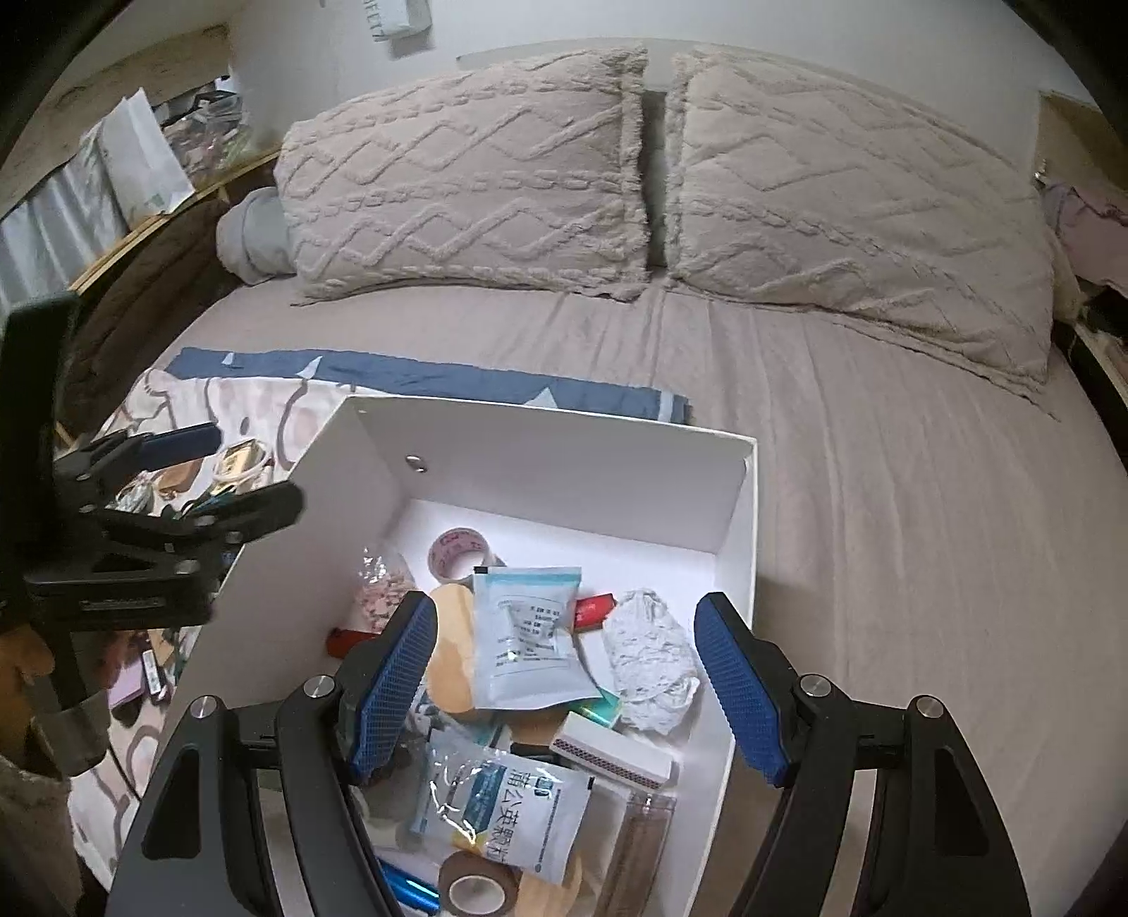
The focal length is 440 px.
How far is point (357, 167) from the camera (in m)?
0.496
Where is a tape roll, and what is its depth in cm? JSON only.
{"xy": [456, 542], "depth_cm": 28.7}
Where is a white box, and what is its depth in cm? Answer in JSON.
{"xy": [648, 504], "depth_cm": 26.7}
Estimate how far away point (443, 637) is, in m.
0.236
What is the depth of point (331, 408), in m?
0.387
